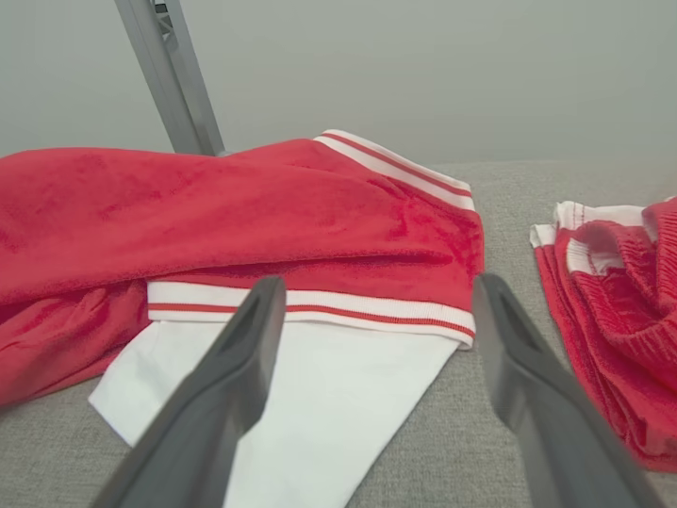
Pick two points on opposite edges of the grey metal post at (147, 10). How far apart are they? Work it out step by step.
Real size ≈ 7.5 cm
Opposite edges: (122, 20), (178, 0)
Size in the image = √((178 - 122)² + (20 - 0)²) = 59 px
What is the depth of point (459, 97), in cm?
61.5
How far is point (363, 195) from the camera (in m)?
0.258
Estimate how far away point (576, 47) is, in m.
0.564
